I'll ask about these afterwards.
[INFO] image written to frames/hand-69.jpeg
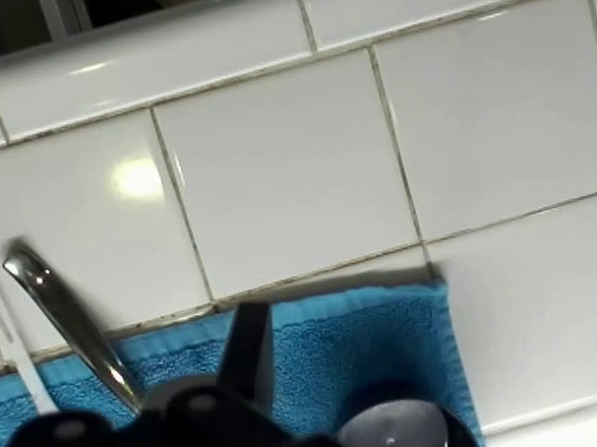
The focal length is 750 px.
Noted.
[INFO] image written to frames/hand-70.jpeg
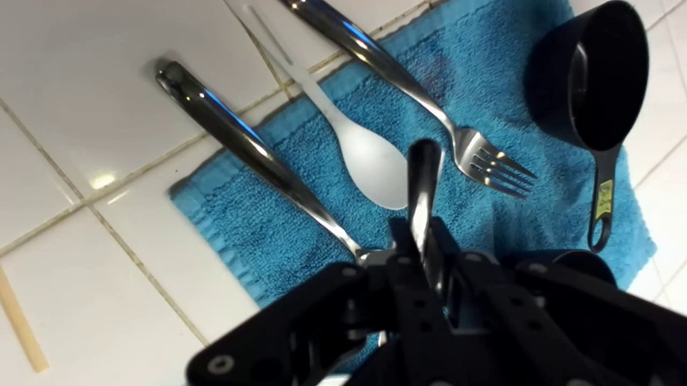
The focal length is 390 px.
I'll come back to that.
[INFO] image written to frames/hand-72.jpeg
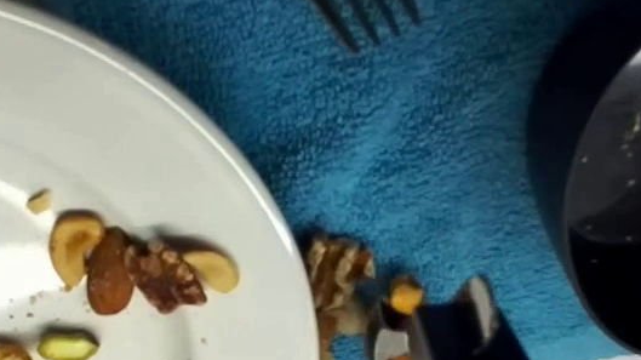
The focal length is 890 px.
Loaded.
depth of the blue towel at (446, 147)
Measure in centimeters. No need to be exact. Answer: 25 cm
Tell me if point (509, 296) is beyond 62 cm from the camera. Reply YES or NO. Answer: NO
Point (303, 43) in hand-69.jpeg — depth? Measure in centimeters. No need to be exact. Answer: 37 cm
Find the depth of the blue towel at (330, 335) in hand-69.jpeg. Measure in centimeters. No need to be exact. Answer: 38 cm
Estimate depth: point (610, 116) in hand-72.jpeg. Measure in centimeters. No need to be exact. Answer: 26 cm
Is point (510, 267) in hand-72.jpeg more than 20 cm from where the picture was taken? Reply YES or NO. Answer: YES
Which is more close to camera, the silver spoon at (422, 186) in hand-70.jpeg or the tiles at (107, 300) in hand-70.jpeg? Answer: The silver spoon
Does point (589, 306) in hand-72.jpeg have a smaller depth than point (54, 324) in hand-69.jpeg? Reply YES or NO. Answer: YES
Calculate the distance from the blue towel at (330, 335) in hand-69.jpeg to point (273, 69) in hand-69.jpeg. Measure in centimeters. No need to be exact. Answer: 14 cm
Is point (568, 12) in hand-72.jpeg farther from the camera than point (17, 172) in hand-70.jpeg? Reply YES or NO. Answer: YES
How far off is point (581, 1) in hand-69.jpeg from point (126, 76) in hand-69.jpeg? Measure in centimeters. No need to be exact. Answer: 23 cm
